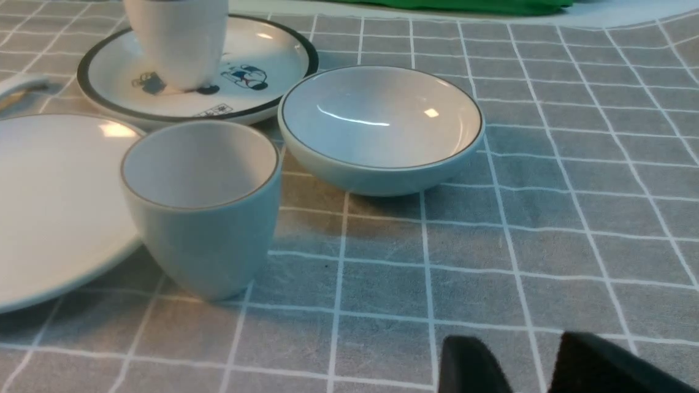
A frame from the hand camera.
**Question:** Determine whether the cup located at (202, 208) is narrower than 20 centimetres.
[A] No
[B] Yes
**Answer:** [B] Yes

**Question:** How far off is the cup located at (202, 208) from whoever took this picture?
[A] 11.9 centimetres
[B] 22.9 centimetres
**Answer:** [B] 22.9 centimetres

